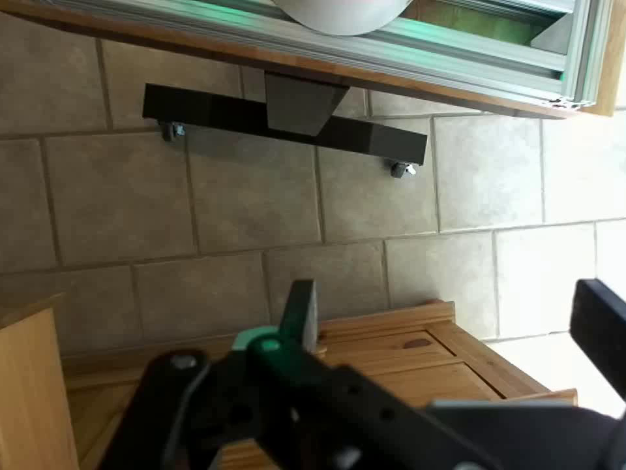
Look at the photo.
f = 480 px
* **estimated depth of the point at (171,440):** 0.1 meters
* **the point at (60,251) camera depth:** 1.2 meters
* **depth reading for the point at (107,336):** 1.2 meters
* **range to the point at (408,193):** 1.2 meters
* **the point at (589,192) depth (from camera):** 1.3 meters
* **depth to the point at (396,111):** 1.2 meters
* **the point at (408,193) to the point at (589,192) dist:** 0.5 meters
